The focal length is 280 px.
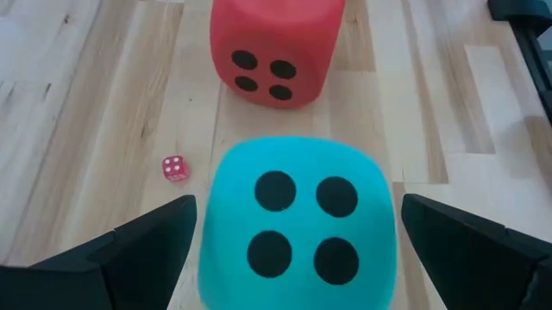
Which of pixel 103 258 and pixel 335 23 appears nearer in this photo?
pixel 103 258

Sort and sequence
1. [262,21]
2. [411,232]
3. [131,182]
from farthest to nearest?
[131,182]
[262,21]
[411,232]

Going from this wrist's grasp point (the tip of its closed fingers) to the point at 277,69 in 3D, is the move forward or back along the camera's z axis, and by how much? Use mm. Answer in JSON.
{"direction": "forward", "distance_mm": 69}

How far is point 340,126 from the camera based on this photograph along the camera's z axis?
22.1cm

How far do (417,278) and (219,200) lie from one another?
0.145 m

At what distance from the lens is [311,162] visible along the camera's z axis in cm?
12.0

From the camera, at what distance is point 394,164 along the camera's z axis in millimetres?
210

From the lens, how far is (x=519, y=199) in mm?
203

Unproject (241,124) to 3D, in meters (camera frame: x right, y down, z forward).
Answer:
(-0.028, -0.026, 0.218)

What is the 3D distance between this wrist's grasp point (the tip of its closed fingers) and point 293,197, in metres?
0.006

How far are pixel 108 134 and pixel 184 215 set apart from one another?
156 mm

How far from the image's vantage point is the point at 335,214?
0.364 ft

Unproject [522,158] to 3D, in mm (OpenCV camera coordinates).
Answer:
(191, 1, 216)

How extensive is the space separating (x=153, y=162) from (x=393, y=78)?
0.683 feet

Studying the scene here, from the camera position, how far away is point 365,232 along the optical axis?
10.9 centimetres

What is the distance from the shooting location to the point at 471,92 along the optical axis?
0.239 metres

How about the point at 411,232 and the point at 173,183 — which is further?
the point at 173,183

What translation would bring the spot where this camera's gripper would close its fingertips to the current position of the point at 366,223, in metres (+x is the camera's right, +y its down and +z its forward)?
(0.025, 0.007, 0.001)

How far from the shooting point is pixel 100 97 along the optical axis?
0.222 meters

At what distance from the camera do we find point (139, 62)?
237mm

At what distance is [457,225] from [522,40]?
0.292 m

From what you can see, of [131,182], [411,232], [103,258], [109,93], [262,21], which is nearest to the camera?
[103,258]

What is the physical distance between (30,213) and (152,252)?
0.173 metres

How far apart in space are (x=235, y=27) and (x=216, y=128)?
3.11 inches

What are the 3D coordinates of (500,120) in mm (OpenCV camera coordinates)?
(185, -31, 229)

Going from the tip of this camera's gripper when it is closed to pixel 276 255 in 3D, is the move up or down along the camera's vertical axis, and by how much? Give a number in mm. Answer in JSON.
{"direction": "down", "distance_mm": 18}

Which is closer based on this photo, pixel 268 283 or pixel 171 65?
pixel 268 283
